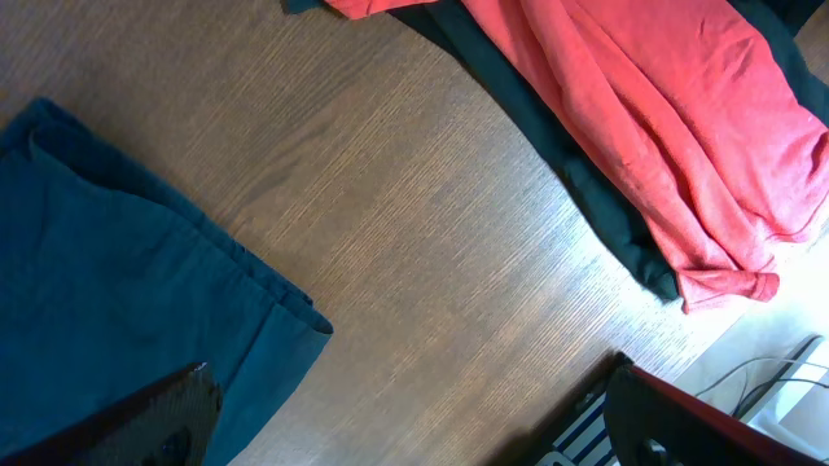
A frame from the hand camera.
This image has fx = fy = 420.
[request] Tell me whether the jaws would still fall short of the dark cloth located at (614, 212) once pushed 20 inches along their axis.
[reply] Nope
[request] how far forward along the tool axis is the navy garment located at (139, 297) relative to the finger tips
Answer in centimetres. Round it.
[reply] 22 centimetres forward.
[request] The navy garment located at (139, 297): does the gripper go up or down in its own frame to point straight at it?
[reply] In the gripper's frame, pointing straight at the navy garment located at (139, 297) requires the gripper to move down.
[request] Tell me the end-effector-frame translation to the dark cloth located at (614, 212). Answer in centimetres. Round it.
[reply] Using the gripper's own axes, the move from the fingertips to the dark cloth located at (614, 212) is 17 centimetres to the right, 6 centimetres down and 25 centimetres forward.
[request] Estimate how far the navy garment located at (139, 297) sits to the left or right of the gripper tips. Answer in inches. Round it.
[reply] Just about 9 inches to the left.
